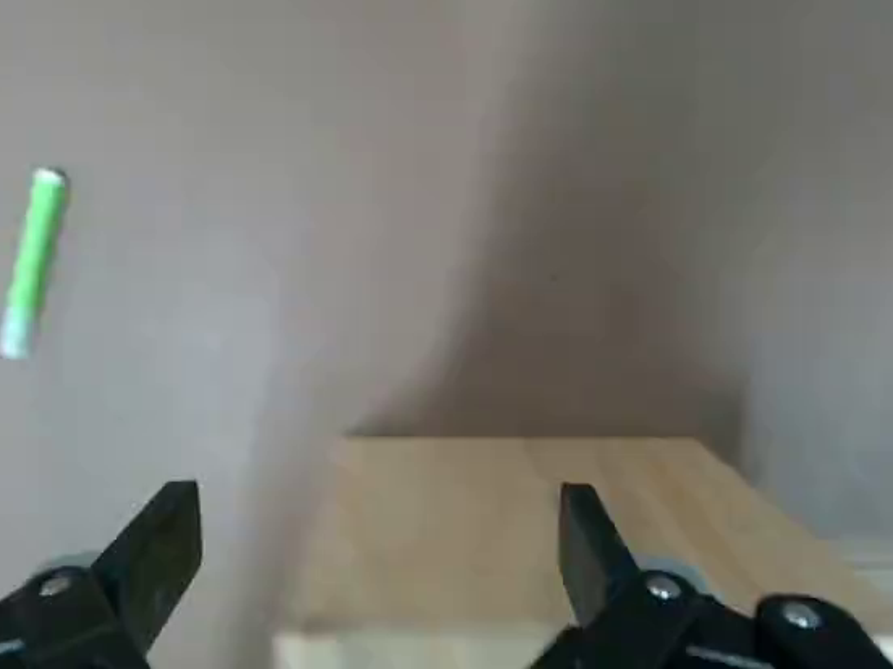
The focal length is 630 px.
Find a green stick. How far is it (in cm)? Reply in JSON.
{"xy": [36, 264], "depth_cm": 41.1}
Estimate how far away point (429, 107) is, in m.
0.400
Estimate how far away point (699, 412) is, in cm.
43.0
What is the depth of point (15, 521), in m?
0.437
